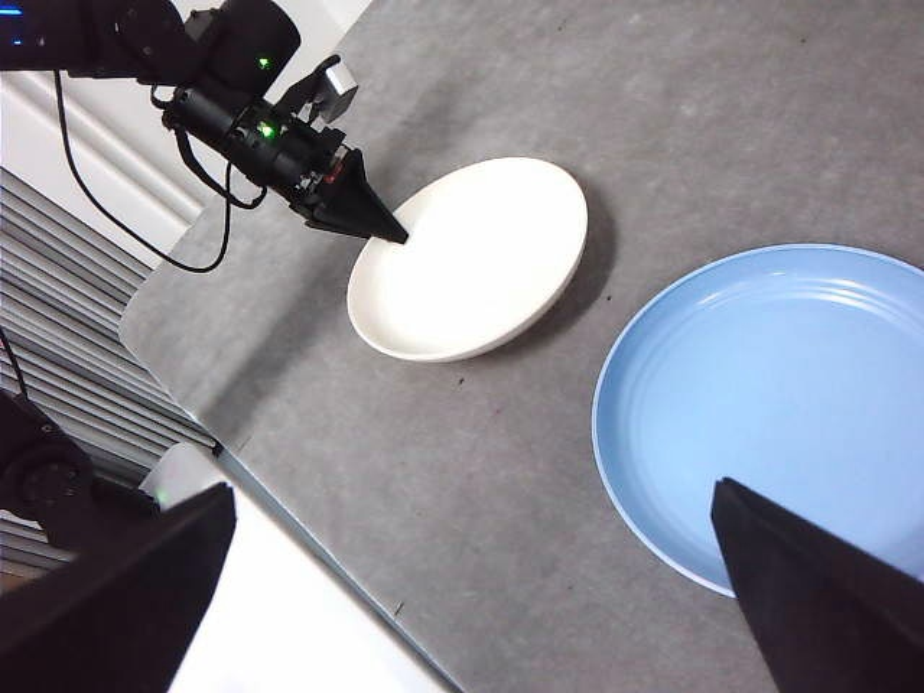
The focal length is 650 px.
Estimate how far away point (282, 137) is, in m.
0.46
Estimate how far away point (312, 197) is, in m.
0.48
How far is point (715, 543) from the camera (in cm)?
33.6
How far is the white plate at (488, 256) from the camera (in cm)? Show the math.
True size ≈ 18.8 cm
Opposite edges: (381, 350), (563, 168)
Size in pixels = √((563 - 381)² + (350 - 168)²) = 257 px
Depth = focal length · true size / size in pixels = 650 · 18.8 / 257 = 47.5 cm
